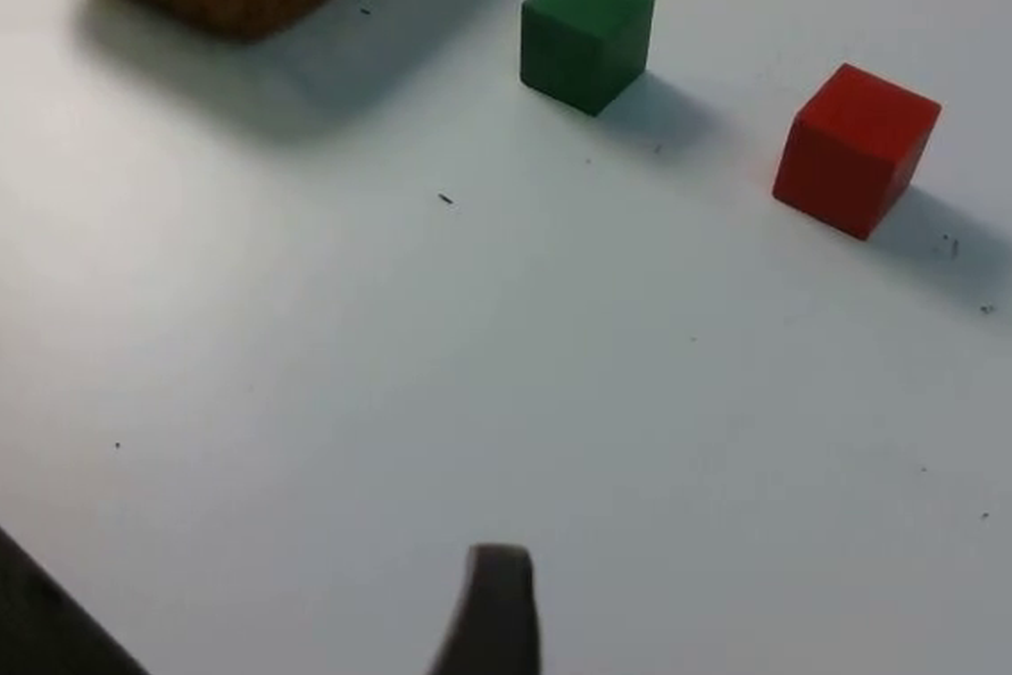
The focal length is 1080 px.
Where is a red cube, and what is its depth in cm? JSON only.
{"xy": [855, 147], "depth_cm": 48.4}
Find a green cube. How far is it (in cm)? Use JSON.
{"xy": [586, 24], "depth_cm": 54.1}
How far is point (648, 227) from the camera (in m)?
0.53
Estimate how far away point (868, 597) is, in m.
0.41
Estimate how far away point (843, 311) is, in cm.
49.1
